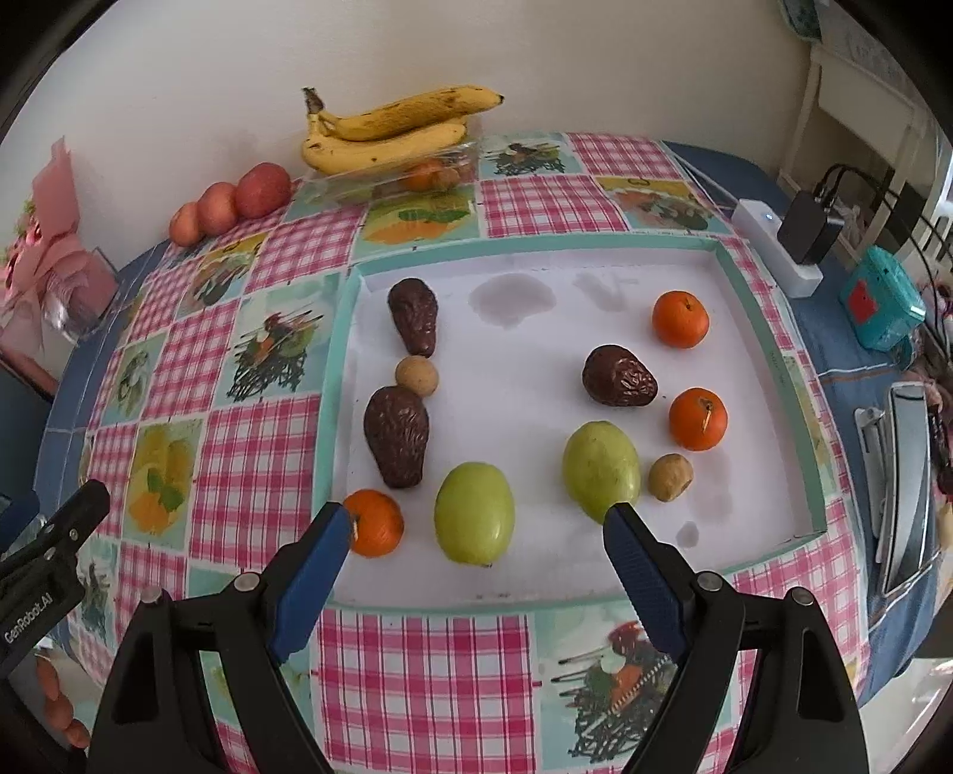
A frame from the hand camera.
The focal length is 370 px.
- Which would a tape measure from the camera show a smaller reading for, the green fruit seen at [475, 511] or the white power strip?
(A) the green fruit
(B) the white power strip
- A
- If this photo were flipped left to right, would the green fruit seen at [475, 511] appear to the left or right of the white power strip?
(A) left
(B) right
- B
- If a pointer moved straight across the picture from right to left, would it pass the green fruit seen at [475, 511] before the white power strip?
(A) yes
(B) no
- B
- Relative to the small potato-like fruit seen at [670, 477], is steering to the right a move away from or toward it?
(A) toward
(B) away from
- A
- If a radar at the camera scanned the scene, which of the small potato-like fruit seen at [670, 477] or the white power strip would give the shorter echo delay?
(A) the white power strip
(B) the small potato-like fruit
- B
